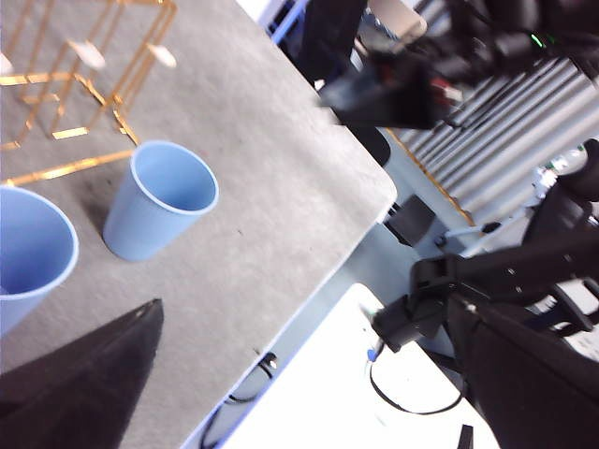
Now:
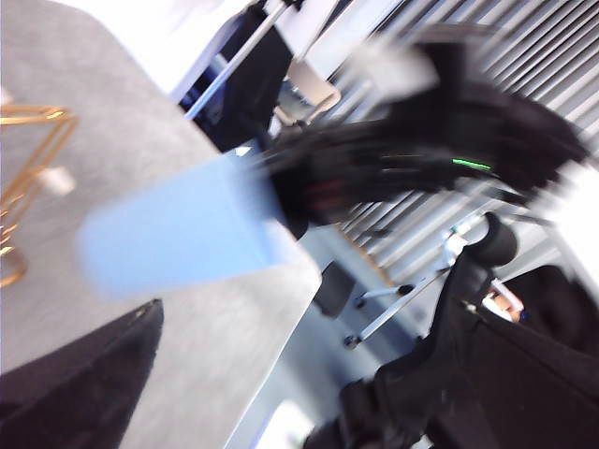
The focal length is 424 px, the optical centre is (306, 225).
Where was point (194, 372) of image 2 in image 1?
[279, 245]
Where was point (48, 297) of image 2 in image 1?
hidden
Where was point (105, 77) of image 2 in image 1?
out of view
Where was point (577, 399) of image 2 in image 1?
on the gripper
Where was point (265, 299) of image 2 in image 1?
[342, 201]
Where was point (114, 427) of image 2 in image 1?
on the gripper
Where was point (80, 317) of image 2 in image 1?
hidden
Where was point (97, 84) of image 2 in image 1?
[189, 5]
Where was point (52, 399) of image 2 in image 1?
on the gripper
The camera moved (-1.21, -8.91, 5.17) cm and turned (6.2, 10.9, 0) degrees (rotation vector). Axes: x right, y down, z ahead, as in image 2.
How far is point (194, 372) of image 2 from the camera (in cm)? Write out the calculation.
Match in image 1: (279, 245)
Lens distortion: small
Corrected for the turn = (279, 245) rotated by (-6.2, -10.9, 0) degrees = (195, 293)
Parallax in y = 293 - 372 = -79 px
Pixels from centre = 293 - 225 = 68 px
Depth = (focal length * move down - pixels from centre * move ahead) / parallax = (424 * (-8.91) - 68 * 5.17) / (-79) = (-3777.84 - 351.56) / (-79) = -4129.4 / (-79) = 52.3 cm
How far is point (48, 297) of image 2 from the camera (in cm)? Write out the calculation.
Match in image 1: hidden, so can't triangulate
Depth by eye ~ 44.4 cm
